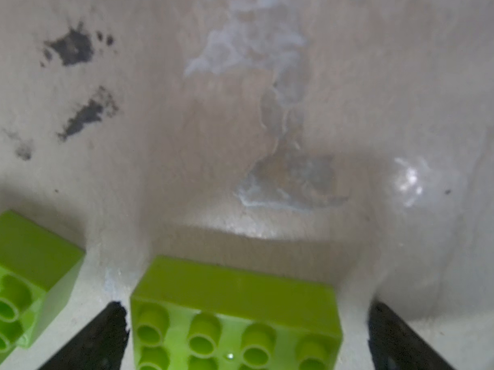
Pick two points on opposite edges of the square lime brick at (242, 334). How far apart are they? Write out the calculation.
Real size ≈ 6.2 cm
Edges: (131, 313), (337, 353)
Size in the image = √((337 − 131)² + (353 − 313)²) = 210 px
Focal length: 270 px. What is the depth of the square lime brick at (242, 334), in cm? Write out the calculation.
Depth = focal length × real size ÷ size in the image = 270 × 6.2 ÷ 210 = 8.0 cm
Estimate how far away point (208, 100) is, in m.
0.078
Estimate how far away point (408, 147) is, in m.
0.076
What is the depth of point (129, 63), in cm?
7.7
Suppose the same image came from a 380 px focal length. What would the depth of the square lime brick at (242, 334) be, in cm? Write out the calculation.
Depth = focal length × real size ÷ size in the image = 380 × 6.2 ÷ 210 = 11.2 cm
